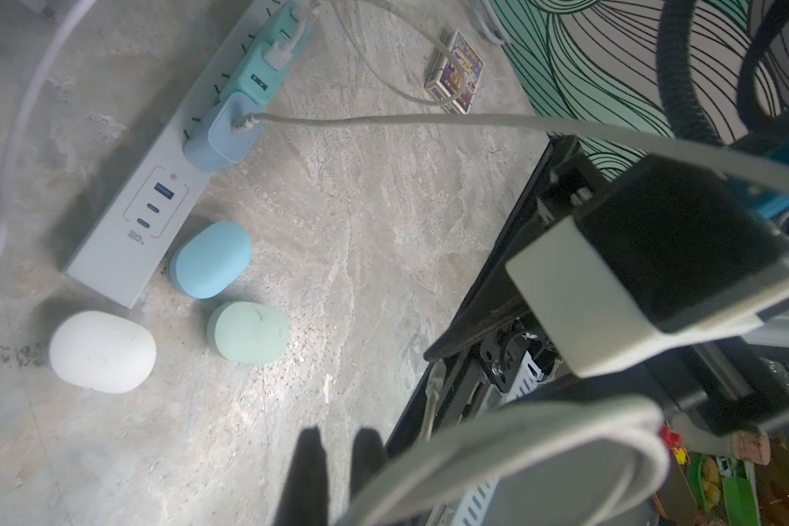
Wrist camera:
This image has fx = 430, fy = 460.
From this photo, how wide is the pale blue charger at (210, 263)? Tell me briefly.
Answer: Maybe 4.0 centimetres.
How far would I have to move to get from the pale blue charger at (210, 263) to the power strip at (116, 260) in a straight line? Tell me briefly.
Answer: Roughly 6.1 centimetres in a straight line.
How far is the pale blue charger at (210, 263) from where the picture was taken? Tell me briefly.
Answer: 30.2 centimetres.
